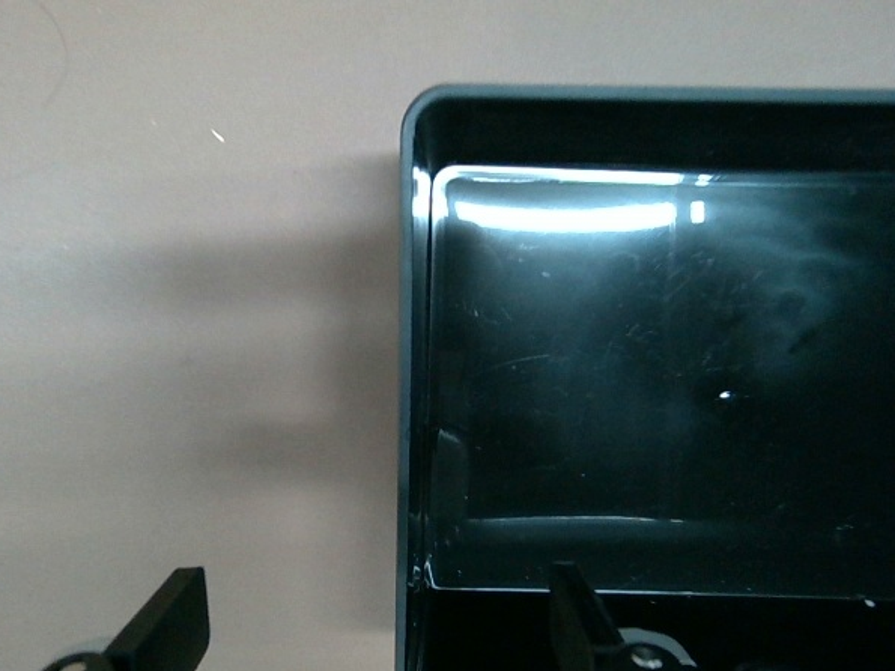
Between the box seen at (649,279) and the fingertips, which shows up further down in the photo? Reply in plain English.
The fingertips are further down in the photo.
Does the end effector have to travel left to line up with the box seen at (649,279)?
nope
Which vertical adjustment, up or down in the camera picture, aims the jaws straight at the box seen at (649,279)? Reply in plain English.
Should be up.
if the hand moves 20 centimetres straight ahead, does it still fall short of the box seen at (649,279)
nope
